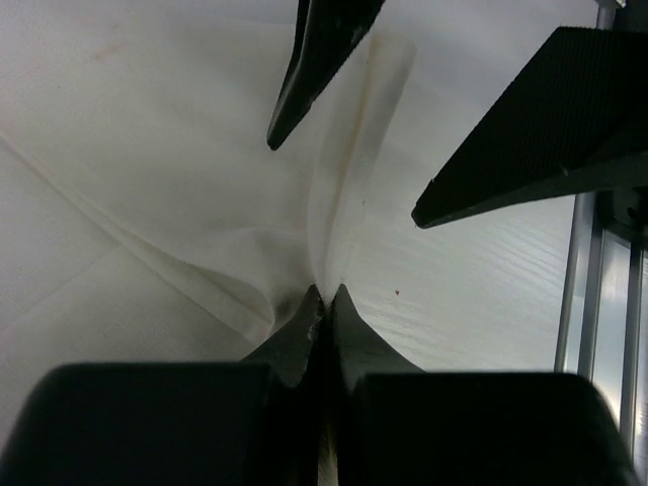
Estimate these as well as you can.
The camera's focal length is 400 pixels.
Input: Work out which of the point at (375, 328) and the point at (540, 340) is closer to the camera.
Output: point at (375, 328)
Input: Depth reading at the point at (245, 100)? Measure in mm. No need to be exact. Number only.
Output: 174
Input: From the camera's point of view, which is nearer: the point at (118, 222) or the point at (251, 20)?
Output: point at (118, 222)
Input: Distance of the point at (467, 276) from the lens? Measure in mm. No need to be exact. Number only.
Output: 192
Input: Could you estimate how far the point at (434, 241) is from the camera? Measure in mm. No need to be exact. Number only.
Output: 190
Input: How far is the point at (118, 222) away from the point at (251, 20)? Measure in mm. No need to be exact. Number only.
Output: 113
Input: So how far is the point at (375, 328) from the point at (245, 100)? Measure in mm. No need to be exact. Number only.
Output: 114
